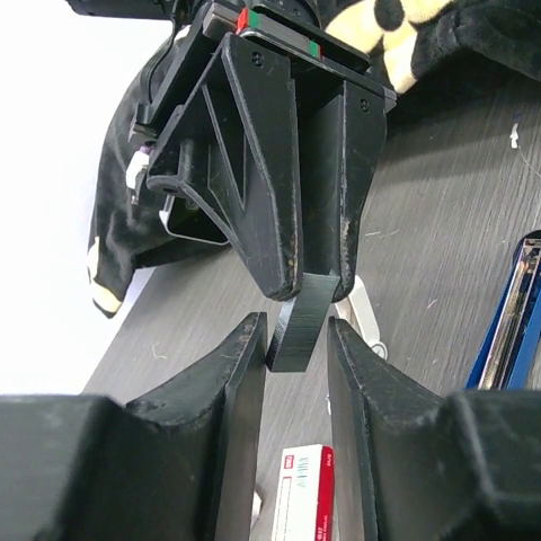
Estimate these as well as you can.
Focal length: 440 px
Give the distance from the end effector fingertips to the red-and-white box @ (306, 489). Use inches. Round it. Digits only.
8
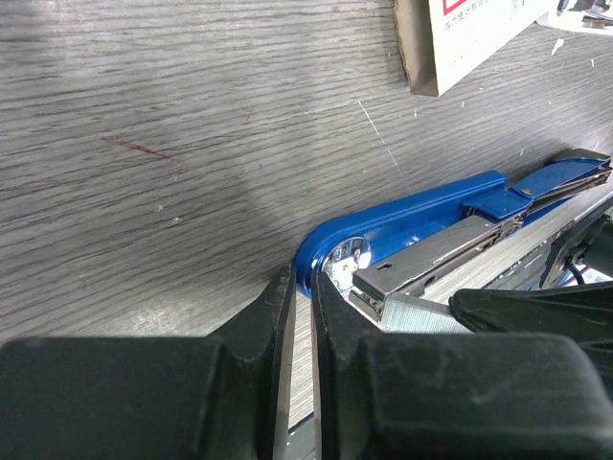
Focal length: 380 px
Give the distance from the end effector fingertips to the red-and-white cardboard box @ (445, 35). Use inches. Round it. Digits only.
4
